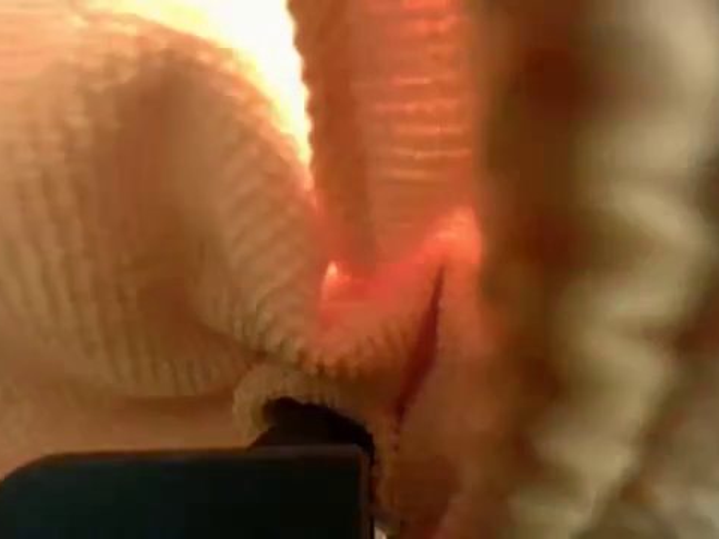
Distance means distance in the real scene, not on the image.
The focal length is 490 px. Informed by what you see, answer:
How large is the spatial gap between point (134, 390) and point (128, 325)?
13mm

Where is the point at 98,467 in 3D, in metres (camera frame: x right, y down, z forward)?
(-0.019, 0.015, 0.035)

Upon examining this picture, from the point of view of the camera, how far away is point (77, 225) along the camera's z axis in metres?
0.088

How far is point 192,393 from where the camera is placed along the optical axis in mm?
92

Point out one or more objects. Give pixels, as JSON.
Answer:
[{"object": "microfiber cloth", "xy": [144, 225]}]

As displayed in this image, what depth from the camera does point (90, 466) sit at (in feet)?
0.114

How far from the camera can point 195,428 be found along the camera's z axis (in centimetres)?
9.2

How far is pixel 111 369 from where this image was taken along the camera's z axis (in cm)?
9.1

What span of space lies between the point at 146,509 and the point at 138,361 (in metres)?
0.061

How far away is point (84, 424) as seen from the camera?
93 mm

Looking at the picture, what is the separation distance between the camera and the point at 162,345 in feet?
0.298

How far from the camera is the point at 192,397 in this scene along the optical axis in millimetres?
92

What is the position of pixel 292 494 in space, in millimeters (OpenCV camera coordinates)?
(-5, 17, 35)
